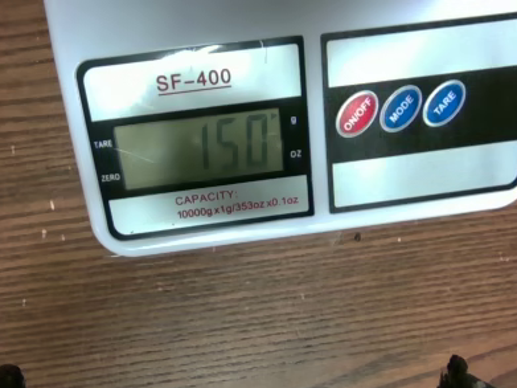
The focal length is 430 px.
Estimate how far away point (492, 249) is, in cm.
16.7
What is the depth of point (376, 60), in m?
0.13
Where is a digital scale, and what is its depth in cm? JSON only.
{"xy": [280, 118], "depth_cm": 13.4}
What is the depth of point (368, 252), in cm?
16.4
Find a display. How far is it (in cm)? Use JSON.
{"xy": [209, 147], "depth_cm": 13.5}
